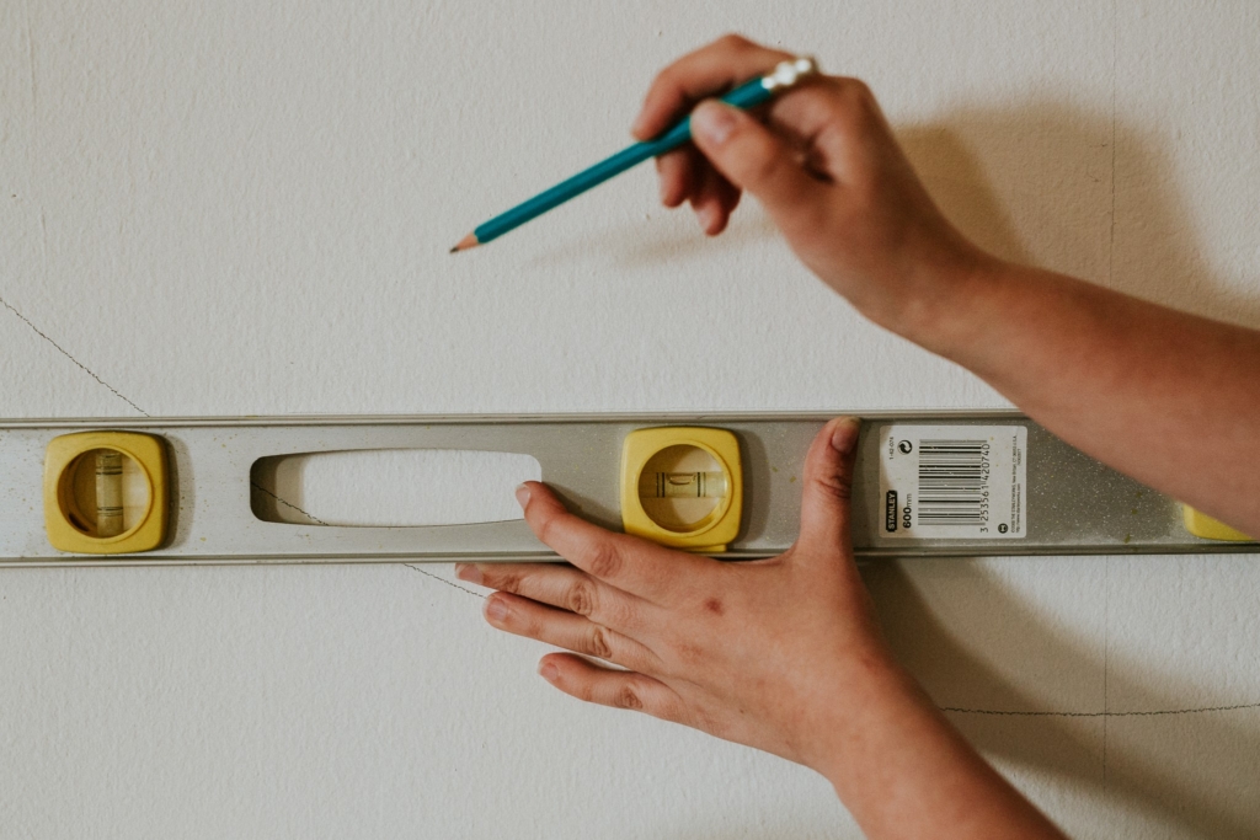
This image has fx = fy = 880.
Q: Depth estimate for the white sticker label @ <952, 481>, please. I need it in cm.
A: I'd estimate 36 cm.
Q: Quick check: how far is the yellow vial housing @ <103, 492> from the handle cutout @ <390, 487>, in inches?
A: I get 4 in.
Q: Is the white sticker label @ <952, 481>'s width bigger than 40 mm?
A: yes
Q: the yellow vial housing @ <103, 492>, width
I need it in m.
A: 0.05 m, roughly.
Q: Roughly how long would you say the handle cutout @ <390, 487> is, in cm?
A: About 12 cm, I think.
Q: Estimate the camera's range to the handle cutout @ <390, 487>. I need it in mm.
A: Around 363 mm.
